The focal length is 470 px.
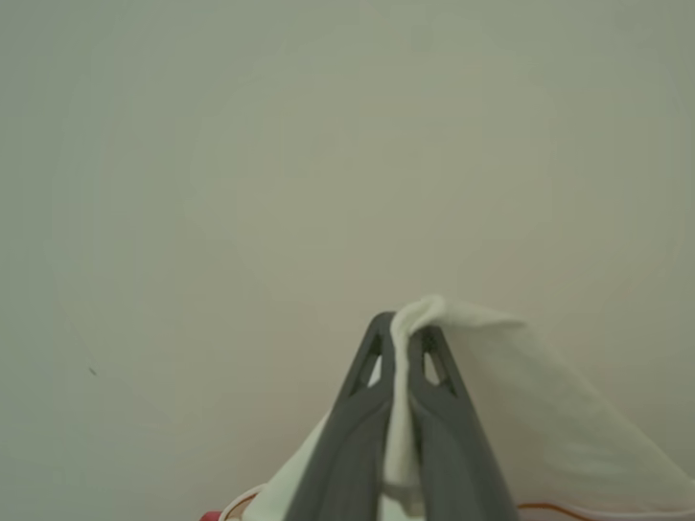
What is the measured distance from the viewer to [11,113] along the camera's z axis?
40.4 cm

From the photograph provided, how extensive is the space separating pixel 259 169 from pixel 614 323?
258mm

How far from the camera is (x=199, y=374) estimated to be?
1.312 feet

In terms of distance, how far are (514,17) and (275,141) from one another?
166 mm

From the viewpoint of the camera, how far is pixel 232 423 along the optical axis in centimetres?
40.1

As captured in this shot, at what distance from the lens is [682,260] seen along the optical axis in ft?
0.841

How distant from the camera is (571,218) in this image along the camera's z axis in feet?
0.902

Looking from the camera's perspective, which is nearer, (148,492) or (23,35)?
(23,35)

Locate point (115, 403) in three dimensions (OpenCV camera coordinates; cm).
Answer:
(-20.2, 12.7, 43.2)

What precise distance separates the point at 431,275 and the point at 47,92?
31.3 cm

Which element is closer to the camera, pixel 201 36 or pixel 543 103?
pixel 543 103

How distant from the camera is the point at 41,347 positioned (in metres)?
0.434

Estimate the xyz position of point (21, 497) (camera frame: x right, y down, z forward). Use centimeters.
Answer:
(-32.8, 24.0, 49.1)

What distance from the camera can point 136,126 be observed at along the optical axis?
1.210ft

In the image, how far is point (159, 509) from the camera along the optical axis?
453mm

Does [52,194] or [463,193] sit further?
[52,194]

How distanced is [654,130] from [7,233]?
0.471 m

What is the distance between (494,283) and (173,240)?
24.1 cm

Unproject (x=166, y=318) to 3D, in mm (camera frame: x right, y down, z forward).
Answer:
(-144, 48, 399)

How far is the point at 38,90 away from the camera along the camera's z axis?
1.286 ft

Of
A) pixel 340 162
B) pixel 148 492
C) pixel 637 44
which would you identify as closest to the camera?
pixel 637 44

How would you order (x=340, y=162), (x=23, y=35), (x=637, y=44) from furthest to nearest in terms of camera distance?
(x=23, y=35) > (x=340, y=162) > (x=637, y=44)

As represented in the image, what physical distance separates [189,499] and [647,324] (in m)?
0.418
